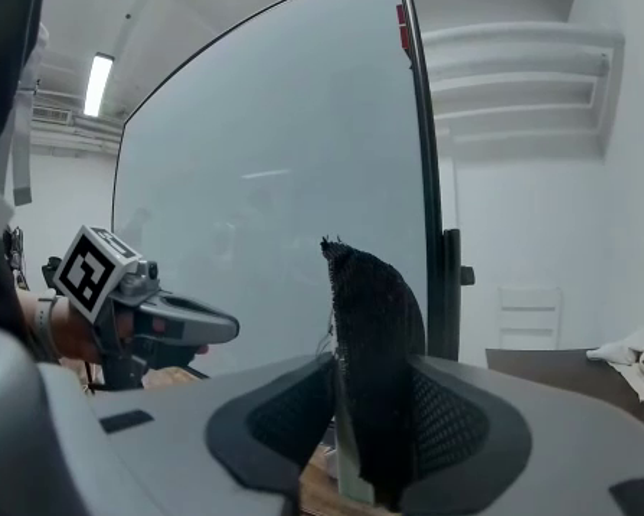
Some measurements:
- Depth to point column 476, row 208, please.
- About 38.9 in from the camera.
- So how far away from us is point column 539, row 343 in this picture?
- 30.7 in or so.
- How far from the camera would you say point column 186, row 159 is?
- The depth is 19.3 in.
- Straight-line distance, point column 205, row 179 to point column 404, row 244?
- My estimate is 17.1 in.
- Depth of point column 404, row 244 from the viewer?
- I'd estimate 10.3 in.
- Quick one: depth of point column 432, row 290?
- The camera is 9.6 in from point column 432, row 290.
